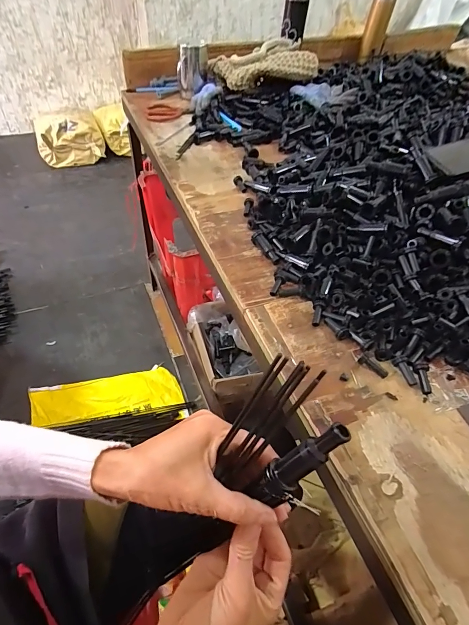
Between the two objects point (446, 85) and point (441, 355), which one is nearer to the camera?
point (441, 355)

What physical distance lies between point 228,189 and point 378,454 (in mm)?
551

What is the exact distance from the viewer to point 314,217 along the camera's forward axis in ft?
1.959

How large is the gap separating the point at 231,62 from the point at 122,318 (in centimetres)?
93.3

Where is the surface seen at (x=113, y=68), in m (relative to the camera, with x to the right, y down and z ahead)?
(-0.788, -1.531, 2.365)

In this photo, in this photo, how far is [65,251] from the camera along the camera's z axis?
5.366 ft

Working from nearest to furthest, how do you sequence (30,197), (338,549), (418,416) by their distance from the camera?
(418,416), (338,549), (30,197)

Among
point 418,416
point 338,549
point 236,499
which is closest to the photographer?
point 236,499

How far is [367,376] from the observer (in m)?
0.453

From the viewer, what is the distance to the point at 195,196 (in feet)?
2.308

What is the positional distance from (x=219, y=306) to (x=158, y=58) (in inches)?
28.08

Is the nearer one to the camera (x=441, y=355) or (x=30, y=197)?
(x=441, y=355)

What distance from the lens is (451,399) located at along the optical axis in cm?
44.0

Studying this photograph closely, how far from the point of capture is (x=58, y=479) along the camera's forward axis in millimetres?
265

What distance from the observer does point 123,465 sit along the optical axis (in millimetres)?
255

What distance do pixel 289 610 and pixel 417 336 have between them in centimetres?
69.7

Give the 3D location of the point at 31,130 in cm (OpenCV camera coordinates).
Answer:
(-136.6, -119.4, 237.5)

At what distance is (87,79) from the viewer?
2375 millimetres

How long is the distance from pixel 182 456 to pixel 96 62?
9.240 ft

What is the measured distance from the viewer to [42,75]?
219.8 centimetres

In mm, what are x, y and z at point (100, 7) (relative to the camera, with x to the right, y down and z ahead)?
(-795, -1744, 2189)

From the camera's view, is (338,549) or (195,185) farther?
(338,549)

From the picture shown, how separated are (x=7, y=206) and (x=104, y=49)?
1.257 metres
